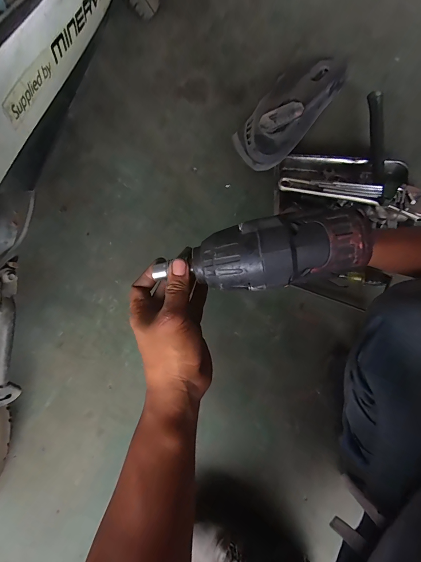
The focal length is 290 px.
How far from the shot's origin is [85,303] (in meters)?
0.692

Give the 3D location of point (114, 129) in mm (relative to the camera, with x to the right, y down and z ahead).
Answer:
(-272, -429, 812)

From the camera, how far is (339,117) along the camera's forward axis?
76.0cm

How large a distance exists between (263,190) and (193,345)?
0.601 metres

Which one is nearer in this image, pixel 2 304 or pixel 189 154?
pixel 2 304

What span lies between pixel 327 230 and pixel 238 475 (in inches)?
22.99

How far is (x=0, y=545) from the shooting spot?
1.857 ft

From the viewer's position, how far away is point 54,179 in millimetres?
781

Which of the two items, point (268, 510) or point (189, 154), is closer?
point (268, 510)

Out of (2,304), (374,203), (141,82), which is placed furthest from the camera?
(141,82)

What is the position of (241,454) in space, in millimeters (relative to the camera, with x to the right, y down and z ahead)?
(67, 379, 624)

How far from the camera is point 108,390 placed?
0.657 meters

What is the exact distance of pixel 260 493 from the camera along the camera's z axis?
1.952ft

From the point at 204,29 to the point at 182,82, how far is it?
0.843ft

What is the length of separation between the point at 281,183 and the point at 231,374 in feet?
1.568

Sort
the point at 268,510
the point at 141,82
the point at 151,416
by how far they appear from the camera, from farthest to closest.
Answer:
the point at 141,82
the point at 268,510
the point at 151,416

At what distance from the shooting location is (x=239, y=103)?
0.845 metres

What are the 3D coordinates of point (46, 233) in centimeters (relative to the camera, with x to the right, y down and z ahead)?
(-42.9, -12.5, 74.8)

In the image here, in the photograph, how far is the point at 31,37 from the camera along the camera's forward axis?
38.6 cm

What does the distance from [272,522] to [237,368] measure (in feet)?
0.989

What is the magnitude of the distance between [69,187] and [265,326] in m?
0.640

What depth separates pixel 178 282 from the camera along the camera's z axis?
10.53 inches
